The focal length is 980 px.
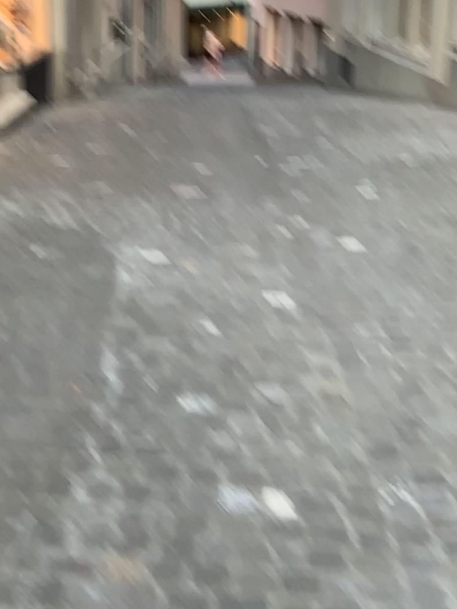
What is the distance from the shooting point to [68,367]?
3.34 metres

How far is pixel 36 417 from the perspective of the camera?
2.97m

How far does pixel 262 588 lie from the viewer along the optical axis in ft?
7.56

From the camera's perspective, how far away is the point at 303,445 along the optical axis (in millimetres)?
2942

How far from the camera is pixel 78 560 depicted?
7.65 feet

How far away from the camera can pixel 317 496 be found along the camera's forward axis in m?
2.69

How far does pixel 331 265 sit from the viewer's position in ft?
15.2

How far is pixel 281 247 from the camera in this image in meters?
4.91

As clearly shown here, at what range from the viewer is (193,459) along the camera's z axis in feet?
9.23

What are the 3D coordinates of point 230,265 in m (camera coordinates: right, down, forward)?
(0.01, -0.18, 4.58)
